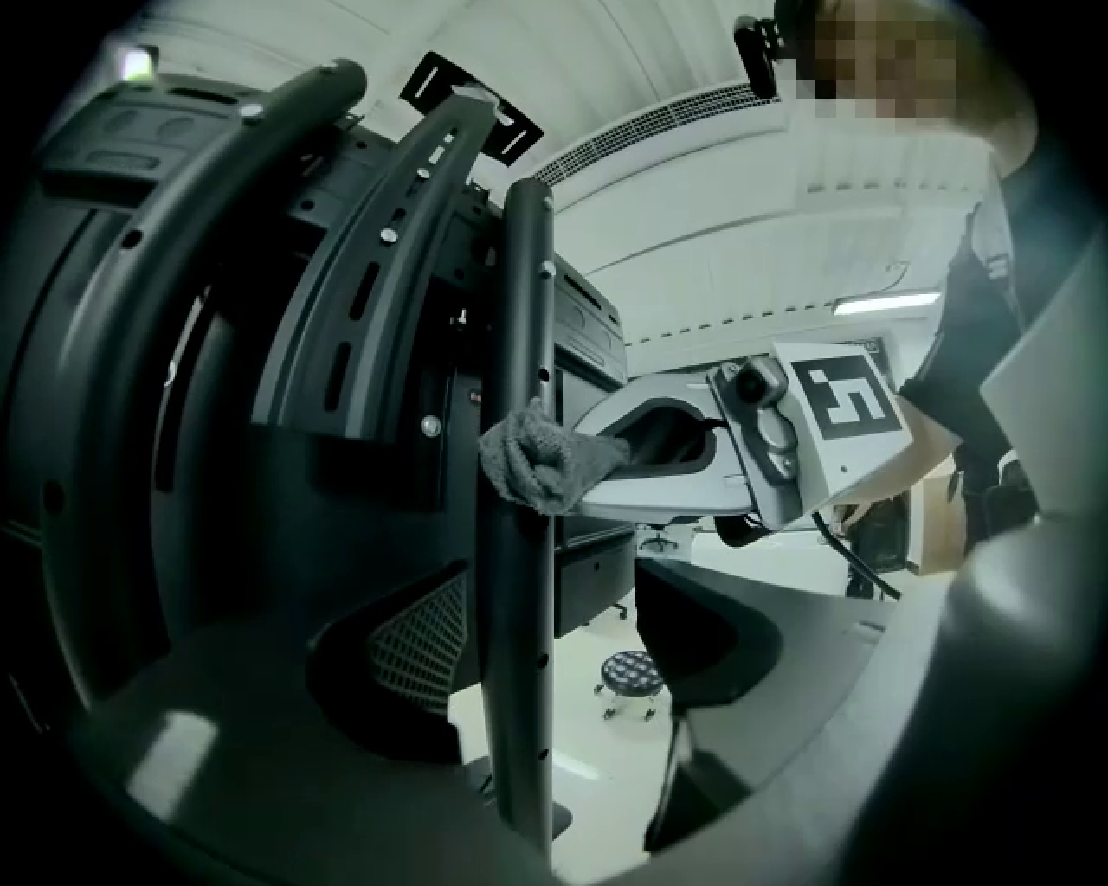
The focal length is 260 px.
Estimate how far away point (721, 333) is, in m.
2.709
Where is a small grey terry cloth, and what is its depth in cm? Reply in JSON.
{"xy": [544, 462], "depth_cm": 10.9}
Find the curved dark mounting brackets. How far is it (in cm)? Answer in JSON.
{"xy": [374, 241], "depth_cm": 12.8}
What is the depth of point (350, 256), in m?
0.118
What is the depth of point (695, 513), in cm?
11.8
